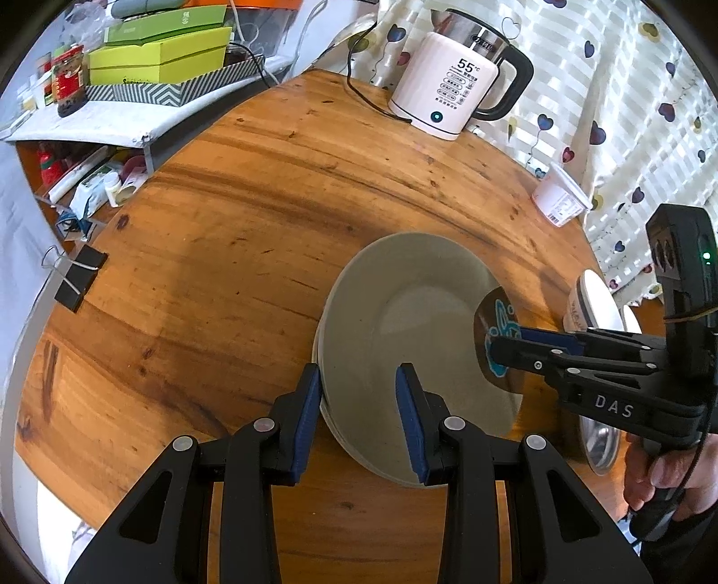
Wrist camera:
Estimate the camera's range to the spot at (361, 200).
approx. 246 mm

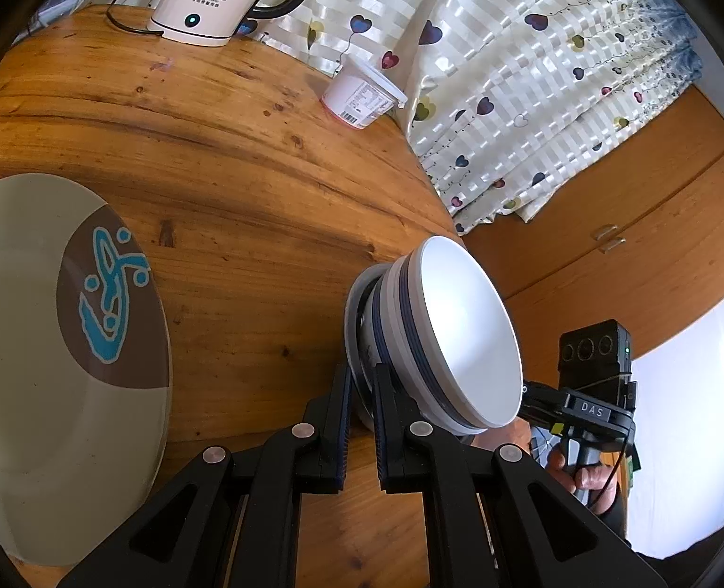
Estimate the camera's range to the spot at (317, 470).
approx. 66 mm

